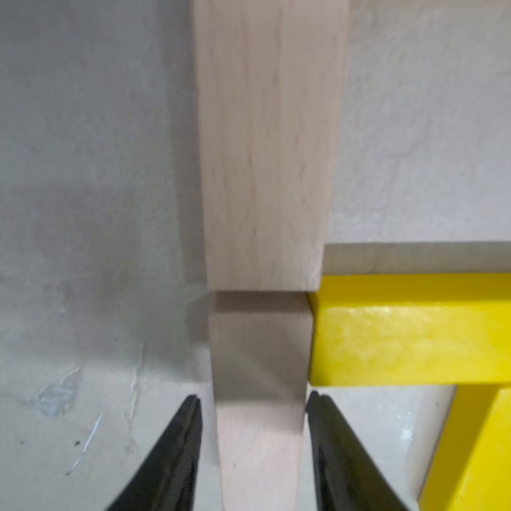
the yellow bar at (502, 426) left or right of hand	right
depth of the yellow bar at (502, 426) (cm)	9.6
